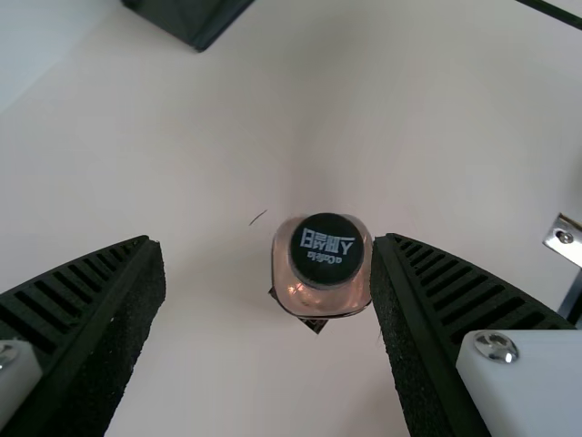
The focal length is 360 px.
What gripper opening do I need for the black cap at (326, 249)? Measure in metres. I'd say 0.038 m.
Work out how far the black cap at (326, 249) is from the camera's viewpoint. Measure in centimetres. The black cap at (326, 249) sits about 18.5 cm away.
